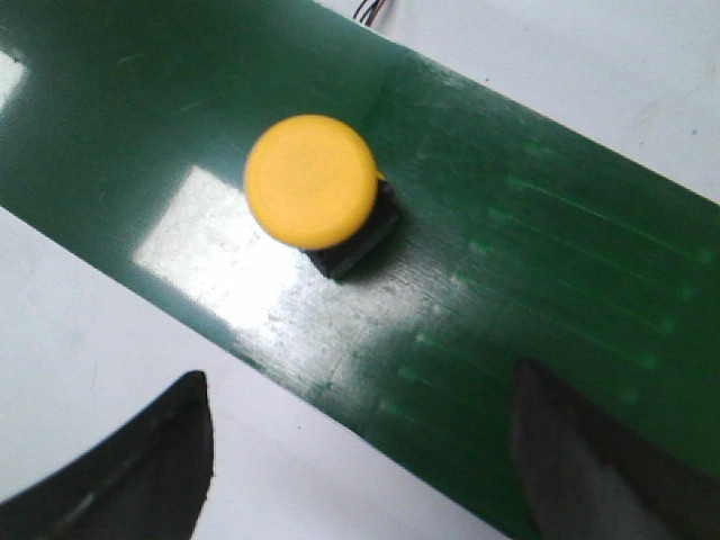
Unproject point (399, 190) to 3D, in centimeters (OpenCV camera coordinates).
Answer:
(1.4, -2.7, 22.0)

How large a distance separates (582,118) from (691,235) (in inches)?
3.84

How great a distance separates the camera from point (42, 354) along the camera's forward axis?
29.6 centimetres

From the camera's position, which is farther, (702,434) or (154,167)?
(154,167)

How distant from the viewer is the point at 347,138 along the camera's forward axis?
14.9 cm

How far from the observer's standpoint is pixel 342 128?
0.151m

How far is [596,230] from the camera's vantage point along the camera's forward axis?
209 mm

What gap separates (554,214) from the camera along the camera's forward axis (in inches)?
8.34

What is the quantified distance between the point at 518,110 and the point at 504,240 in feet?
0.169

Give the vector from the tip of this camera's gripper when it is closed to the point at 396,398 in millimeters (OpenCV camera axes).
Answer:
(12, 22, 93)

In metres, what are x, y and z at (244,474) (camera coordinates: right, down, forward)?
(-0.060, 0.109, 0.279)

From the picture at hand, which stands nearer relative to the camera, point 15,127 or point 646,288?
point 646,288

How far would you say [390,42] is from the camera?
0.744ft

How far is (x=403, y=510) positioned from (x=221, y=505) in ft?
0.299

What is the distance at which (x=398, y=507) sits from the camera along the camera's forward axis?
0.881ft

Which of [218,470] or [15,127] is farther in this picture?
[218,470]

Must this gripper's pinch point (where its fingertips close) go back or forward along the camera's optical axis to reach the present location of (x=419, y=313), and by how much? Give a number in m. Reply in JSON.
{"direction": "forward", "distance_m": 0.096}

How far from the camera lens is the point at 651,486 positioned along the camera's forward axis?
2.77 inches

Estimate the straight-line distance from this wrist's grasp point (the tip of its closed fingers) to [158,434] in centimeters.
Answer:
4.5

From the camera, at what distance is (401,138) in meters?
0.222

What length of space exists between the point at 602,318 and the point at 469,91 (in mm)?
101

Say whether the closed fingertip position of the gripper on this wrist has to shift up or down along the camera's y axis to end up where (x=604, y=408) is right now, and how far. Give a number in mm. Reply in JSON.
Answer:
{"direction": "down", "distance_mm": 23}

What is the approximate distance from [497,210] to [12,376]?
266 mm

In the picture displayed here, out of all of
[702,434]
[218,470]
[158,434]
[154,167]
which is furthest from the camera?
[218,470]

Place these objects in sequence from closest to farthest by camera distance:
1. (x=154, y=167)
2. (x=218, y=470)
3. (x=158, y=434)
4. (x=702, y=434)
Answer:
1. (x=158, y=434)
2. (x=702, y=434)
3. (x=154, y=167)
4. (x=218, y=470)

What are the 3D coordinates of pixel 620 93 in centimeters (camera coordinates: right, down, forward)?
(12.9, -8.3, 28.0)

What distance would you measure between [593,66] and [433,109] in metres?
0.115
